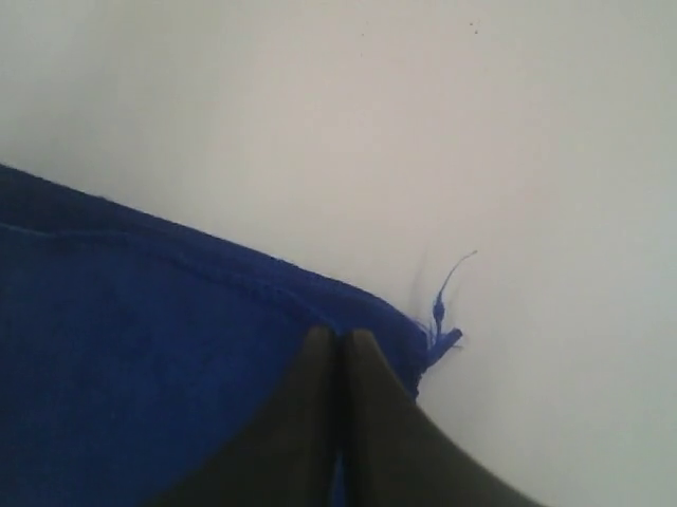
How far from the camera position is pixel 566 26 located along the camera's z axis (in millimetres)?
301

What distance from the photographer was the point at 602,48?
295 mm

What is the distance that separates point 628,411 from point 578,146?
0.428 feet

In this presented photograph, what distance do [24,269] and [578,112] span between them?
292 millimetres

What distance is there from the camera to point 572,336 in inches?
9.38

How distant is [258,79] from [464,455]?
25.7 centimetres

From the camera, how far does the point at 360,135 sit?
0.914 feet

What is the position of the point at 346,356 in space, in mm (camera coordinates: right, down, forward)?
(2, 24, 101)

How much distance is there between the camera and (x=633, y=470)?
0.715ft

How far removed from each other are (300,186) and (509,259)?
109 mm

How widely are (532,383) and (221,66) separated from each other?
231 millimetres

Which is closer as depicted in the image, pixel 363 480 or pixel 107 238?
pixel 363 480

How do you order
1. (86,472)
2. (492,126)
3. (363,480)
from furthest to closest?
(492,126)
(86,472)
(363,480)

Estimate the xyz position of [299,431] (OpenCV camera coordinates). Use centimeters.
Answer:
(-0.5, 2.9, 7.5)

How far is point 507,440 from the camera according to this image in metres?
0.22

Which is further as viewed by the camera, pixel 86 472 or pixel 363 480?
pixel 86 472

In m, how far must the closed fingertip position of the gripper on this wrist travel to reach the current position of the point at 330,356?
0.02

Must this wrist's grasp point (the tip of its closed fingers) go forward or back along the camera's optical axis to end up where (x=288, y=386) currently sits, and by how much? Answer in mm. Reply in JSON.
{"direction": "back", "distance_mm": 31}

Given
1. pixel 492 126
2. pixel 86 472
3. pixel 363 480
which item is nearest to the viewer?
pixel 363 480

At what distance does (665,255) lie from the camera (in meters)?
0.25

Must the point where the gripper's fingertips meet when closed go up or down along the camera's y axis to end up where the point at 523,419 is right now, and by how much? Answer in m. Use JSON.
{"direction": "down", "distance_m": 0.050}

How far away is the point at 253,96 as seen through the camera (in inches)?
11.38

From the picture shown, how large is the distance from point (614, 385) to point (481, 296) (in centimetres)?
6.6

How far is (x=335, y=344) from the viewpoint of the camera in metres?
0.11

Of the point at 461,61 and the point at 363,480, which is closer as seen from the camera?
the point at 363,480

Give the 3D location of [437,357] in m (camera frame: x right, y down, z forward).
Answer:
(0.045, 0.057, 0.236)

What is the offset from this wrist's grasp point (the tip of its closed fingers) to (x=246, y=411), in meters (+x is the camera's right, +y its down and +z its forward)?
(-0.038, 0.046, 0.106)
